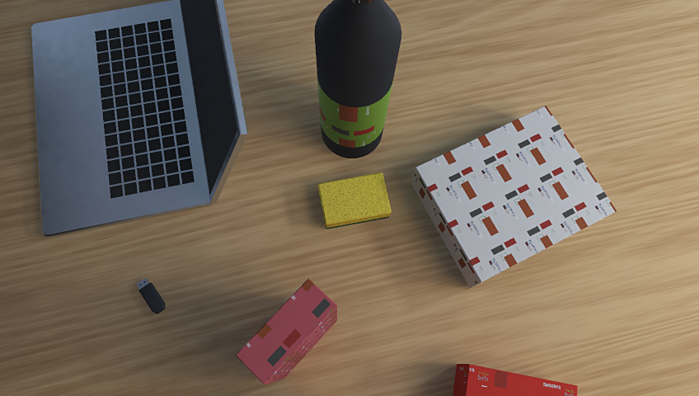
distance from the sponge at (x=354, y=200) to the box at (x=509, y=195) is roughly 0.199 m
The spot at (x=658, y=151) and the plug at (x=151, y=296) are 0.724 m apart.
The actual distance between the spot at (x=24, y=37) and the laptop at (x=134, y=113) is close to 0.225 m.
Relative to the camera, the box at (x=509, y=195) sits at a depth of 0.666 m.
